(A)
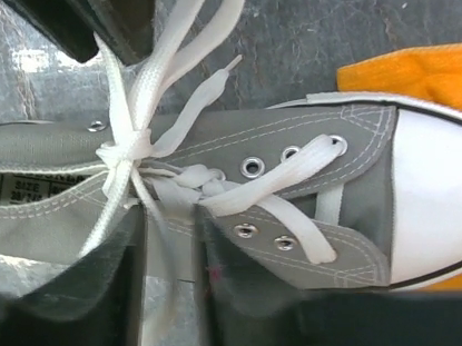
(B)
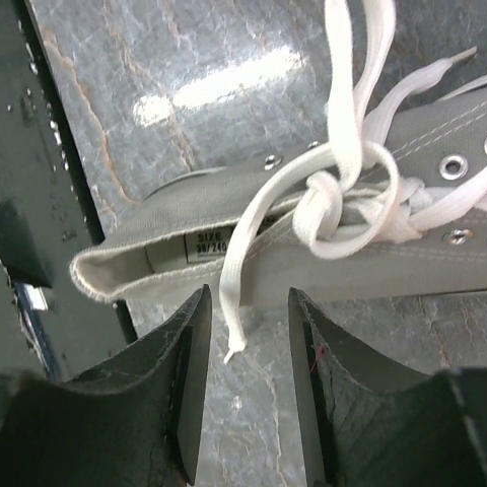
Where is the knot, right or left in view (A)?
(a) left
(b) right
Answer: a
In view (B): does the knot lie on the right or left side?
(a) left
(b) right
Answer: b
